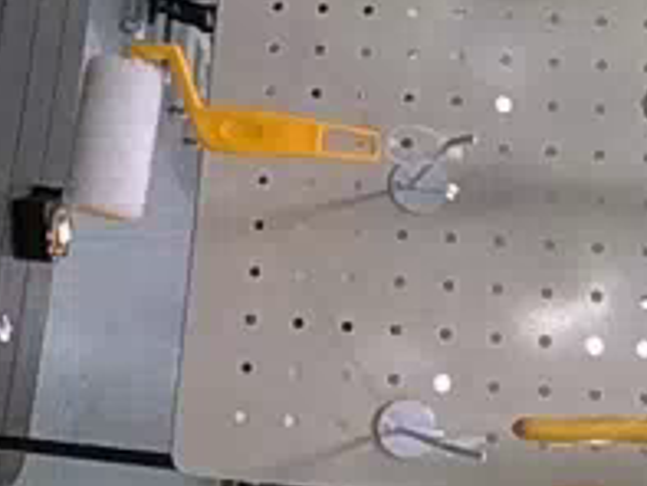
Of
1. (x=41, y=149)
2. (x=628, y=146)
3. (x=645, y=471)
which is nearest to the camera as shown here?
(x=645, y=471)

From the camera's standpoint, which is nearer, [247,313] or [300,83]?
[247,313]

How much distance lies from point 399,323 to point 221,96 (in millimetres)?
181

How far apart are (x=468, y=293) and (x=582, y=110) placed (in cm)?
13.6

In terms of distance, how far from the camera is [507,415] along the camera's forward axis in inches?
16.47

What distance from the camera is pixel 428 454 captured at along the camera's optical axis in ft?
1.353

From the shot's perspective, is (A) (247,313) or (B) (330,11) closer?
(A) (247,313)

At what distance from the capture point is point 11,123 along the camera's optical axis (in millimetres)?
762

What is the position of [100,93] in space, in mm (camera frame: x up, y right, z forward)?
(75, -112, 350)

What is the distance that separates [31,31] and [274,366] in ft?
1.914

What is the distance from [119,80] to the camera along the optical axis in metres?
0.350

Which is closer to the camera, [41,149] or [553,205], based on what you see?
[553,205]

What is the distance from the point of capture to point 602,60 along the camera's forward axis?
1.528ft

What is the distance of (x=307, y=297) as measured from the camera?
0.429m

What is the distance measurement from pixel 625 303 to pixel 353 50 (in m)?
0.226

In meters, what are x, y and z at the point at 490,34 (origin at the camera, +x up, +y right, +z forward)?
(0.131, 0.104, 0.467)

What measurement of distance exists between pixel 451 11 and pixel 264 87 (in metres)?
0.128

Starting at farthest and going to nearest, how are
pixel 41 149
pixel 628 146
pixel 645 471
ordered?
pixel 41 149, pixel 628 146, pixel 645 471

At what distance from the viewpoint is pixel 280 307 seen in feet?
1.401

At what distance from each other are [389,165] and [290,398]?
155mm

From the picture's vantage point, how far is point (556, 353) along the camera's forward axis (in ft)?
1.401

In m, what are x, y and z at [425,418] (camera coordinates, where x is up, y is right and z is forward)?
(-0.102, 0.058, 0.413)

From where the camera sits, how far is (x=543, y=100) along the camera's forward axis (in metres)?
0.459
